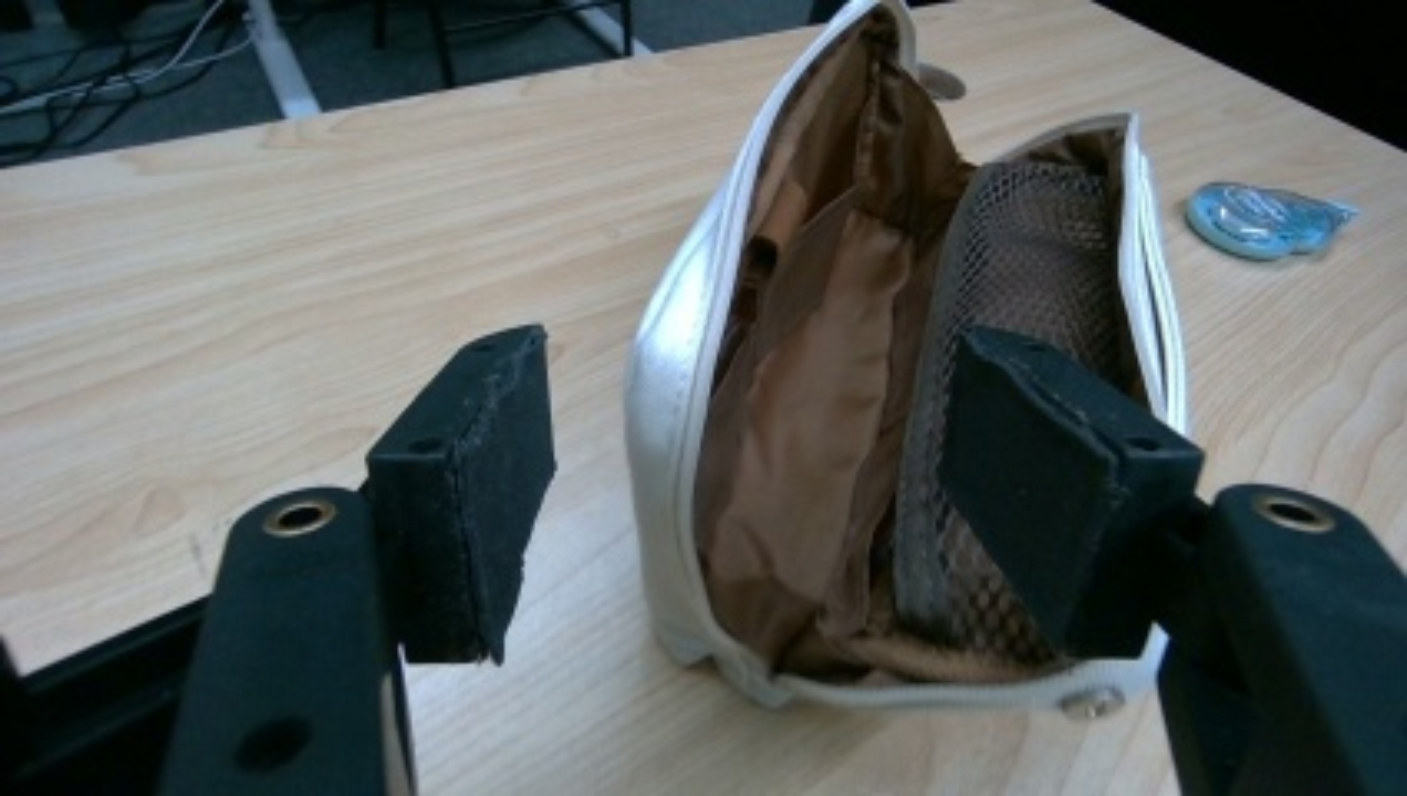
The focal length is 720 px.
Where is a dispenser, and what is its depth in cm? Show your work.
Position in the image: (1262, 213)
Edge pixels: (1185, 212), (1335, 235)
Span in pixels = sqrt((1335 - 1185)**2 + (235 - 212)**2) = 152 px
True span ~ 7.9 cm
Distance from the camera = focal length * true span / span in pixels = 720 * 7.9 / 152 = 37.4 cm
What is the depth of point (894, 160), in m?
0.284
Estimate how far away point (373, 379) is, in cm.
23.5
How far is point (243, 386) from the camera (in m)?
0.227
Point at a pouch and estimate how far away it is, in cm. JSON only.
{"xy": [831, 412], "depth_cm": 24.7}
